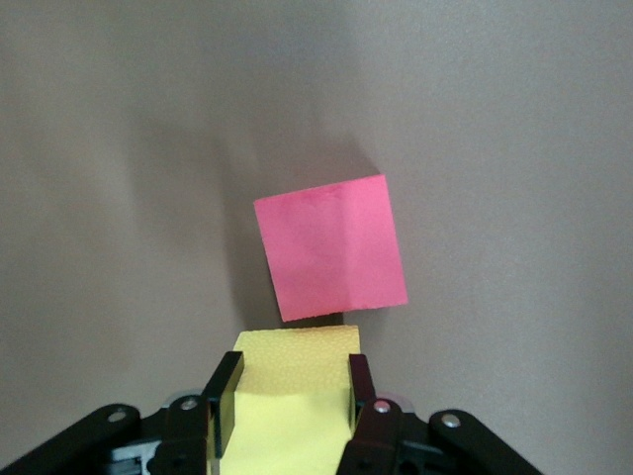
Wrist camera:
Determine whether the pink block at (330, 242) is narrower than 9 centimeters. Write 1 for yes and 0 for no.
1
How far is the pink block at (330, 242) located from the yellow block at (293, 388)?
6.5 centimeters
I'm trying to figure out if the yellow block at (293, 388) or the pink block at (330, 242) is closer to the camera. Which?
The yellow block.
